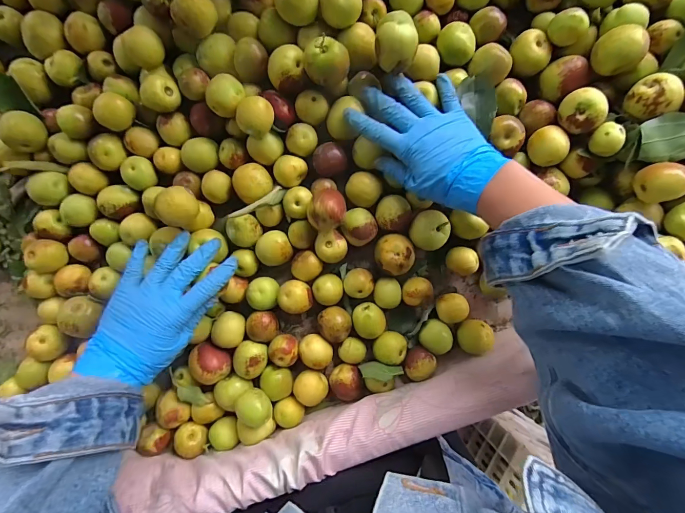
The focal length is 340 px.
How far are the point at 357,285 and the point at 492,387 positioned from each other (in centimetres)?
16.5

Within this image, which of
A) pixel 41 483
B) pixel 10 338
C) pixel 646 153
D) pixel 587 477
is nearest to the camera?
pixel 41 483

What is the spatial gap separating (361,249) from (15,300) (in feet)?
1.35

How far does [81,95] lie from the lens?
0.36m

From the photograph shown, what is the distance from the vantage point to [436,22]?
1.157 feet

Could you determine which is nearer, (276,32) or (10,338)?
(276,32)

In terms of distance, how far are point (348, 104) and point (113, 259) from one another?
0.994 feet

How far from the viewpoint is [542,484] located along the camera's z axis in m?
0.19

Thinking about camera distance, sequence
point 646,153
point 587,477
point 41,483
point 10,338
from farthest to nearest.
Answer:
point 10,338, point 646,153, point 587,477, point 41,483

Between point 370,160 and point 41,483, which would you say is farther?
point 370,160

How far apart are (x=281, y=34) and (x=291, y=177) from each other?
0.14 m

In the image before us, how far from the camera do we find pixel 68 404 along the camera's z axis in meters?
0.25

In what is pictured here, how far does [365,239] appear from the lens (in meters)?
0.37

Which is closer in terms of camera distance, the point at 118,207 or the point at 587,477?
the point at 587,477

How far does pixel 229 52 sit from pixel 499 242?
1.037 ft

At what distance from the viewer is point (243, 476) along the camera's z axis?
13.06 inches

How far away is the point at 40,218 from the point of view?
0.36m

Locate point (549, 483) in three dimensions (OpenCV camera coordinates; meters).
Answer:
(0.115, 0.126, 0.190)

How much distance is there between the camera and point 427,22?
35.2cm

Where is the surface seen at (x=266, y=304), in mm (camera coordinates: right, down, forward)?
(-82, 52, 371)

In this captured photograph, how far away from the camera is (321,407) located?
0.40 m

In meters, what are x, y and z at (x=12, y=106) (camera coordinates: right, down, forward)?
(-0.331, -0.151, 0.344)

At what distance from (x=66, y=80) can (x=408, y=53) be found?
0.34 meters
